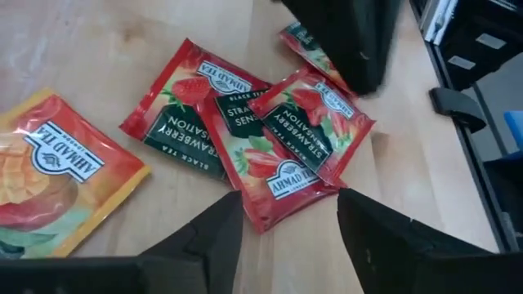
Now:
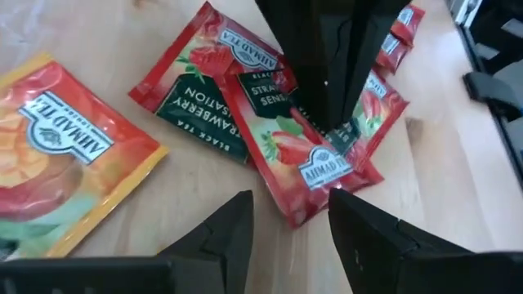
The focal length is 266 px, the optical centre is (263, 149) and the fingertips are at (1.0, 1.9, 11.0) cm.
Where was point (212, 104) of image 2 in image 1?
[192, 130]
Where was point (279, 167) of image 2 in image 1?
[250, 180]
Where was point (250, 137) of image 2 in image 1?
[225, 155]
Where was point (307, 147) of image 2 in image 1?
[275, 162]
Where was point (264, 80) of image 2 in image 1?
[240, 102]
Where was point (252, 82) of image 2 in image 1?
[228, 104]
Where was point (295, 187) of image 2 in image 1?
[263, 197]
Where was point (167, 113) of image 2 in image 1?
[153, 140]
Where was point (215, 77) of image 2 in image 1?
[194, 106]
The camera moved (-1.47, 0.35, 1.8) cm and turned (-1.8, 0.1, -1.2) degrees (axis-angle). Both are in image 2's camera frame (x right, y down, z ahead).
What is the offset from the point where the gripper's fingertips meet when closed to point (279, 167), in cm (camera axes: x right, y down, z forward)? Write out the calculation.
In image 1: (250, 180)
Lens distortion: small
Without the rotation = (250, 180) rotated by (1.8, -0.1, 1.2) degrees = (249, 171)
Shift in x = 249 - 279 = -30 px
Pixels from centre = 249 - 263 = -14 px
Depth = (focal length × move right - pixels from centre × move ahead) / shift = (266 × (-1.47) - (-14) × 1.8) / (-30) = (-391.02 - (-25.2)) / (-30) = -365.82 / (-30) = 12.2 cm
Right of the camera = (x - centre x) × depth / focal length = (279 - 263) × 12.2 / 266 = 0.7 cm
Down from the camera = (y - centre y) × depth / focal length = (167 - 149) × 12.2 / 266 = 0.8 cm
From the fingertips = (right, down, depth) - fingertips = (0.7, 0.8, 12.2) - (1.0, 1.9, 11.0) = (-0.3, -1.1, 1.2) cm
If I closed now, would that point be between the fingertips? no
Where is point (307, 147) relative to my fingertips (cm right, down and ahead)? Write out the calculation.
In image 1: (275, 162)
Lens distortion: small
Without the rotation = (275, 162) rotated by (1.8, -0.1, 1.2) degrees = (274, 154)
Shift in x = 274 - 307 = -33 px
Pixels from centre = 274 - 263 = 11 px
Depth = (focal length × move right - pixels from centre × move ahead) / shift = (266 × (-1.47) - 11 × 1.8) / (-33) = (-391.02 - 19.8) / (-33) = -410.82 / (-33) = 12.4 cm
Right of the camera = (x - centre x) × depth / focal length = (307 - 263) × 12.4 / 266 = 2.1 cm
Down from the camera = (y - centre y) × depth / focal length = (147 - 149) × 12.4 / 266 = -0.1 cm
From the fingertips = (right, down, depth) - fingertips = (2.1, -0.1, 12.4) - (1.0, 1.9, 11.0) = (1.1, -2.0, 1.4) cm
If I closed now, would that point be between the fingertips? no
